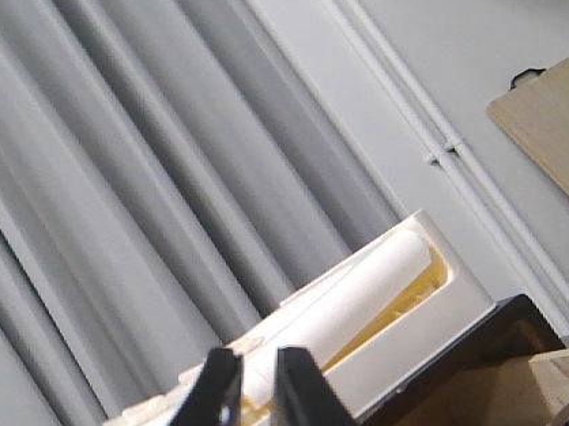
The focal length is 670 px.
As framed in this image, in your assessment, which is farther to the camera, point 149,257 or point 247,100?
point 247,100

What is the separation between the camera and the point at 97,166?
940 mm

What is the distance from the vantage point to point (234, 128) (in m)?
1.044

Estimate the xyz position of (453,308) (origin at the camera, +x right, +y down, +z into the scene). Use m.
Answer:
(0.097, 0.054, 0.391)

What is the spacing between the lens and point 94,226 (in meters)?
0.883

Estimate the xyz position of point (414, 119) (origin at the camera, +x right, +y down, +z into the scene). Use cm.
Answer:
(22.5, -16.3, 117.4)

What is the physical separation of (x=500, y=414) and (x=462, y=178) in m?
0.761

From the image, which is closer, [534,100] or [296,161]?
[296,161]

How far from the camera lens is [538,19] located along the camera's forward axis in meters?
1.419

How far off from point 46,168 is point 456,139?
2.255ft

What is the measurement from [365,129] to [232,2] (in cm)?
31.7

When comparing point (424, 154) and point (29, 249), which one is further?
point (424, 154)

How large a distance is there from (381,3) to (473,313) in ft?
3.233

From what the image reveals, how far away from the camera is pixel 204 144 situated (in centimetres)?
102.7

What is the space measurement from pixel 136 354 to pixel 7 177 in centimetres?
29.0

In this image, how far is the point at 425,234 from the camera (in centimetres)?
40.7

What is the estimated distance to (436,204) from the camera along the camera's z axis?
113.5cm

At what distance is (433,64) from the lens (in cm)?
125.9

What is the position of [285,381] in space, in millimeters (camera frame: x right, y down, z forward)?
(0, 24, 98)

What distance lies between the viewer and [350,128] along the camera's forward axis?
1130 mm

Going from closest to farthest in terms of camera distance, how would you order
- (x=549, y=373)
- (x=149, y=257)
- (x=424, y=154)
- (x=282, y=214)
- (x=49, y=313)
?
1. (x=549, y=373)
2. (x=49, y=313)
3. (x=149, y=257)
4. (x=282, y=214)
5. (x=424, y=154)

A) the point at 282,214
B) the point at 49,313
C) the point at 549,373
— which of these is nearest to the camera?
the point at 549,373

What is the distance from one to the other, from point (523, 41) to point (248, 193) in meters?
0.712
